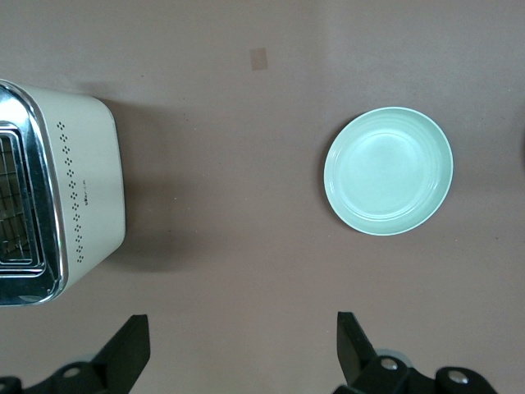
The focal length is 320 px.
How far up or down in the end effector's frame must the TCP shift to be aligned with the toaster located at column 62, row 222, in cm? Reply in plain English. The gripper's vertical error to the toaster located at column 62, row 222, expressed in its own frame, is 2.2 cm up.
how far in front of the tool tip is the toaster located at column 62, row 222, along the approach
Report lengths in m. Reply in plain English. Moving straight along its axis, the tool tip reaches the level of the toaster located at column 62, row 222 after 0.188 m.
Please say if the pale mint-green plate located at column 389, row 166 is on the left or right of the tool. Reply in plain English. Relative to my fingers, the pale mint-green plate located at column 389, row 166 is on my right.
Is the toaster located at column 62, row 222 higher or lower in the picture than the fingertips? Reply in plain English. The toaster located at column 62, row 222 is higher in the picture.
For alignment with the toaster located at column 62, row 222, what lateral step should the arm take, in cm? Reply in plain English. Seen from the wrist camera, the toaster located at column 62, row 222 is offset from the fingertips by 21.5 cm to the left.
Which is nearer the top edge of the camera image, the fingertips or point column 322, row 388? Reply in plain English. The fingertips are closer to the top edge than point column 322, row 388.
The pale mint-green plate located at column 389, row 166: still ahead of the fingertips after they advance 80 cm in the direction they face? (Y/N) N
